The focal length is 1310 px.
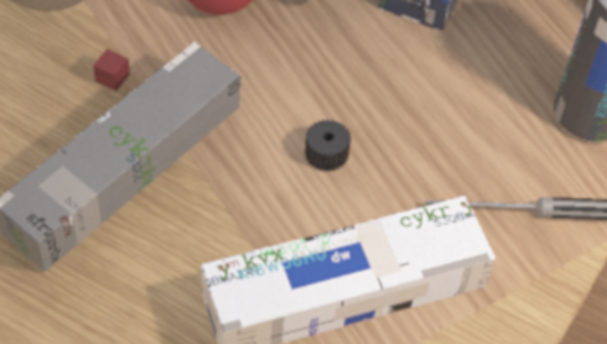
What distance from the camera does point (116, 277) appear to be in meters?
0.841

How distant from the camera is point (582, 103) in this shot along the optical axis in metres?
0.889

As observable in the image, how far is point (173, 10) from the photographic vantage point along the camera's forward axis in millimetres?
972

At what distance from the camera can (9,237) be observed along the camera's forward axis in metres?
0.846

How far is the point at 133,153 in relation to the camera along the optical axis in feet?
2.794
